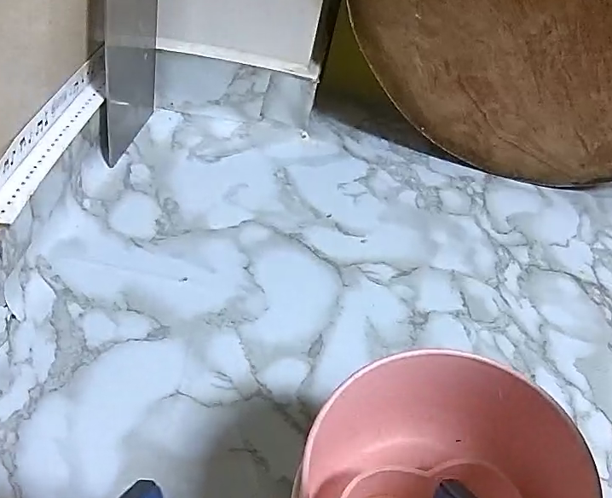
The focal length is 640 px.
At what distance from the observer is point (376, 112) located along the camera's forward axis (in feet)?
1.948

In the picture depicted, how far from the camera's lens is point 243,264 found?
0.404 metres

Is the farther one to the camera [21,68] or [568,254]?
[568,254]

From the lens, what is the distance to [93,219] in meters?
0.410

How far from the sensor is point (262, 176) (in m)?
0.481

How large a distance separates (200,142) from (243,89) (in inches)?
2.29

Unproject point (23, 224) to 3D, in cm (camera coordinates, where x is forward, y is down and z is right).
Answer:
(33.8, -1.7, -15.9)

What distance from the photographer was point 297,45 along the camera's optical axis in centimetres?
49.6

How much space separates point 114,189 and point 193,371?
0.552ft

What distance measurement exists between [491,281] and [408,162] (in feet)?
0.470

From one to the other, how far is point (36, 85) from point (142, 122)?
15.7cm

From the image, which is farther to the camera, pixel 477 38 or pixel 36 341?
pixel 477 38

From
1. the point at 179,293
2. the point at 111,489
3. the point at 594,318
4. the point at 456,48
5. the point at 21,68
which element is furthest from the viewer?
the point at 456,48

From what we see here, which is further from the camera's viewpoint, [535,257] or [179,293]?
[535,257]

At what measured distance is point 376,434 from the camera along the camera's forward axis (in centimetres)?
23.4

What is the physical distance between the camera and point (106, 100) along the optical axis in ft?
1.380

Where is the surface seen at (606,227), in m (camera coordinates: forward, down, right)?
(0.540, -0.027, 0.273)

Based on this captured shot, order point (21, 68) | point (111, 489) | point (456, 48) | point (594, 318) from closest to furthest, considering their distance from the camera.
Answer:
1. point (111, 489)
2. point (21, 68)
3. point (594, 318)
4. point (456, 48)

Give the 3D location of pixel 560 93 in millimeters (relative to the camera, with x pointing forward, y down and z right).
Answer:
(494, -134, 209)

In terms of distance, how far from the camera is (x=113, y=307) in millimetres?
356

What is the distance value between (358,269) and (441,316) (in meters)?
0.063

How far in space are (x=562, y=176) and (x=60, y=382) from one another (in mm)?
457

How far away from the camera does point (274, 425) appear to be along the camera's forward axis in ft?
1.040
